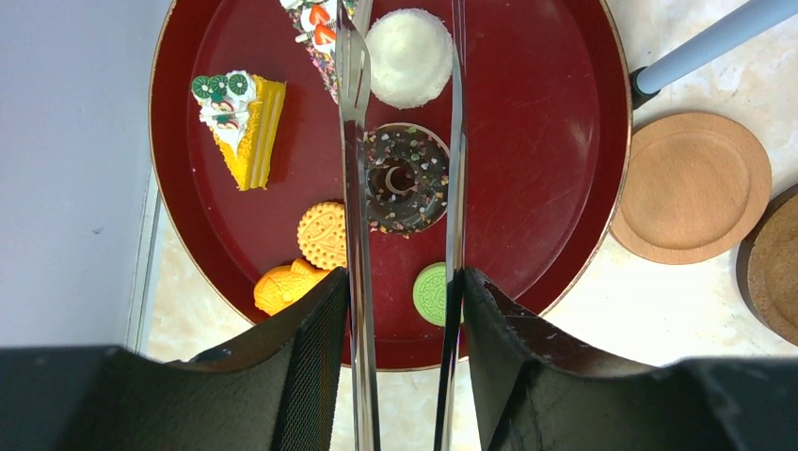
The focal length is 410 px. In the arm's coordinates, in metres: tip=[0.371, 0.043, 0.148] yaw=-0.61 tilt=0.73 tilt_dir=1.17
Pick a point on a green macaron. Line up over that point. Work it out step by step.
Green macaron: at (430, 281)
Where the gripper would land: (440, 225)
Offset right in the image ≈ -0.006 m
Offset up in the image ≈ -0.037 m
Image right, in the arm's axes = (cos(yaw), sin(yaw)) = (cos(-0.61), sin(-0.61)) = (0.820, -0.573)
Image up, in the arm's axes = (-sin(yaw), cos(yaw)) = (0.573, 0.820)
Move = offset right * image right + offset up * image up = -0.006 * (0.820, -0.573) + (-0.037) * (0.573, 0.820) = (-0.026, -0.027) m
New position = tip + move = (0.371, 0.043) + (-0.026, -0.027) = (0.345, 0.016) m
Distance to move = sqrt((-0.026)^2 + (-0.027)^2) = 0.037 m
Lined up before the move (within 0.02 m)? 0.037 >= 0.02, so no
